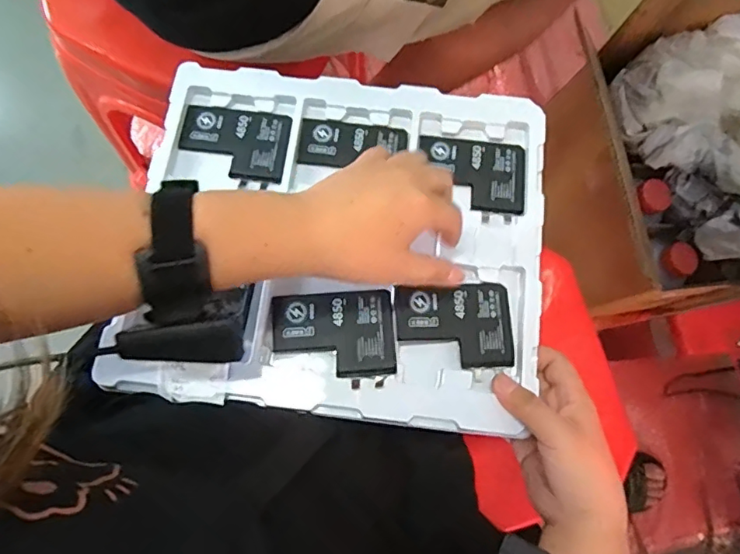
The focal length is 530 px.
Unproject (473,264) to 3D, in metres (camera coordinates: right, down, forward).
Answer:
(0.081, -0.010, 0.413)

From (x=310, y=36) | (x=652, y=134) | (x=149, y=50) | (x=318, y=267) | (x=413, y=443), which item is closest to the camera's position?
(x=318, y=267)

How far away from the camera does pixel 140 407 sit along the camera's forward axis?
0.36m

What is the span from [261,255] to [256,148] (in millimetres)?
183

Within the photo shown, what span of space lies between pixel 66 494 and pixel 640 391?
100.4 cm

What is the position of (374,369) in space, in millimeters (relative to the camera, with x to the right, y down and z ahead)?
(3, 67, 383)

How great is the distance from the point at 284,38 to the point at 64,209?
32.6 cm

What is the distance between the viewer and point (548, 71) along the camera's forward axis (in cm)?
112.6

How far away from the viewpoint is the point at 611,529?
32.7 centimetres

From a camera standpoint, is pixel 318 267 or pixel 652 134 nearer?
pixel 318 267

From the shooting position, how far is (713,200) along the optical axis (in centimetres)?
76.7

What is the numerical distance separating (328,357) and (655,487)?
82.3cm

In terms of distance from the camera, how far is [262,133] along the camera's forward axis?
44.9 cm

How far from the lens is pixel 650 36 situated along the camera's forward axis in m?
0.78

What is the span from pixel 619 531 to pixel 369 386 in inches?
7.22

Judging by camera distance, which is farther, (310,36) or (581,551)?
(310,36)

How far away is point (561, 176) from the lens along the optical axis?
93.8 cm

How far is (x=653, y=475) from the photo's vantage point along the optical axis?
932mm

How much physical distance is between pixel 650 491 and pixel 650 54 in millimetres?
728

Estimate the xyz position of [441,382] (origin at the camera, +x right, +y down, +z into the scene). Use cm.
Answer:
(5.4, 8.0, 39.8)

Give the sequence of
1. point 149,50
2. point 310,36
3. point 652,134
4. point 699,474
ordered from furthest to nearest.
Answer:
point 699,474 → point 652,134 → point 149,50 → point 310,36

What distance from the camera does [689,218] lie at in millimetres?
780
